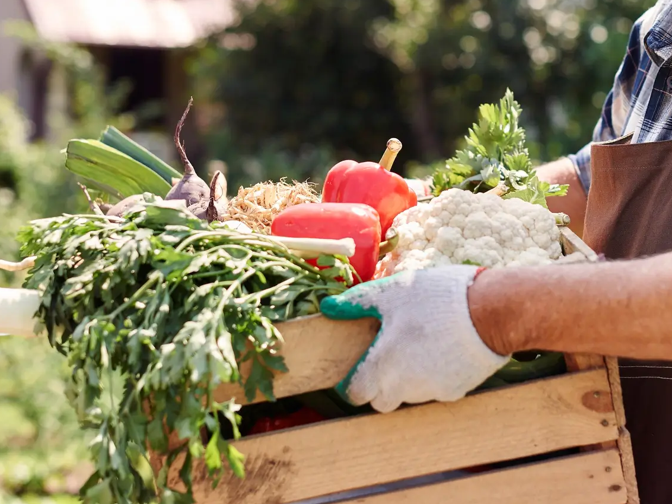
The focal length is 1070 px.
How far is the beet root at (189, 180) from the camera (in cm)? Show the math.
Endpoints: (191, 97), (176, 199)
Real span ≈ 20.6 cm
Span in the image = √((191 - 176)² + (199 - 97)²) = 103 px
Distance from the camera = focal length · real span / span in the image = 1070 · 20.6 / 103 = 214.0 cm
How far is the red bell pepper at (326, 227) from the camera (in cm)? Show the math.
Endpoints: (274, 218), (375, 270)
Real span ≈ 21.0 cm
Span in the image = √((375 - 274)² + (270 - 218)²) = 114 px
Distance from the camera = focal length · real span / span in the image = 1070 · 21.0 / 114 = 197.1 cm
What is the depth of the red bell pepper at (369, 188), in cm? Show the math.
Endpoints: (395, 138), (331, 202)
Real span ≈ 19.3 cm
Span in the image = √((395 - 331)² + (202 - 138)²) = 91 px
Distance from the camera = focal length · real span / span in the image = 1070 · 19.3 / 91 = 226.9 cm
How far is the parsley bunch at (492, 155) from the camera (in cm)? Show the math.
Endpoints: (433, 186), (567, 186)
Real span ≈ 30.6 cm
Span in the image = 567 - 433 = 134 px
Distance from the camera = focal length · real span / span in the image = 1070 · 30.6 / 134 = 244.3 cm
